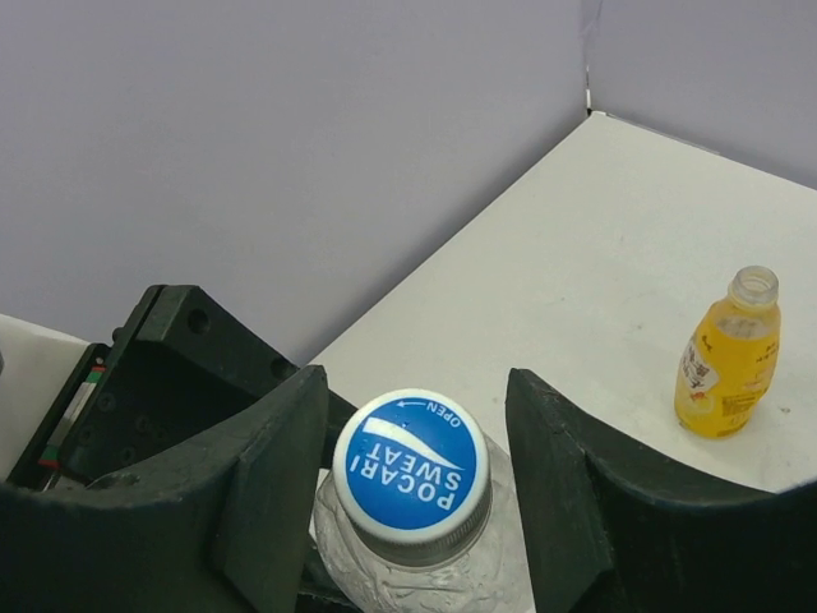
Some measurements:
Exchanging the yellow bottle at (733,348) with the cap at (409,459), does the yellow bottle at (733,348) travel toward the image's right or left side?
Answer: left
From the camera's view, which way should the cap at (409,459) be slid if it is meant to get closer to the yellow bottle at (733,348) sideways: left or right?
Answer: right
